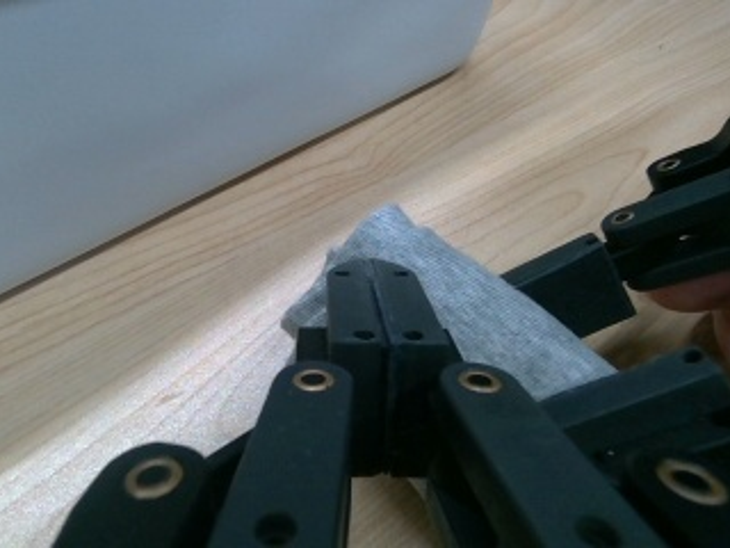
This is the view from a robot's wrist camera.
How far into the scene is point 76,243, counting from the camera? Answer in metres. 0.134 m
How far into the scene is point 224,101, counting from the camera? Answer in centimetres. 14.0 cm
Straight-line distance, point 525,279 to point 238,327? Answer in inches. 3.0 in
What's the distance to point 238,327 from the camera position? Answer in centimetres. 13.6 cm
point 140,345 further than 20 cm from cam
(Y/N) N
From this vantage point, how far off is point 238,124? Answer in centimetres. 15.1 cm
